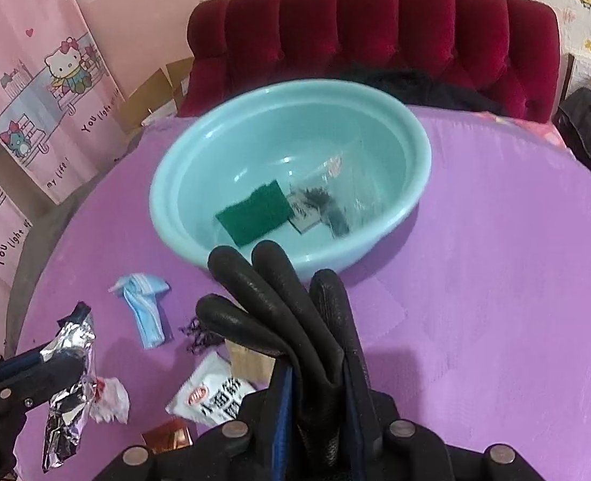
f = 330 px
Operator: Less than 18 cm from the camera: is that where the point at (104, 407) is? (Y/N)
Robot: N
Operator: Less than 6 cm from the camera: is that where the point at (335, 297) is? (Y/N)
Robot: N
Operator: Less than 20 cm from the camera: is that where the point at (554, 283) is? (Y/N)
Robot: N
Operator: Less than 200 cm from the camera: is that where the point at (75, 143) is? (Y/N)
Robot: Y
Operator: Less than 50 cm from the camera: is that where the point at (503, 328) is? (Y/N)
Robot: Y
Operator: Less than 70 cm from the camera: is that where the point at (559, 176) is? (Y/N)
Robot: Y
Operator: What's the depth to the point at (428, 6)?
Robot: 74.7 cm
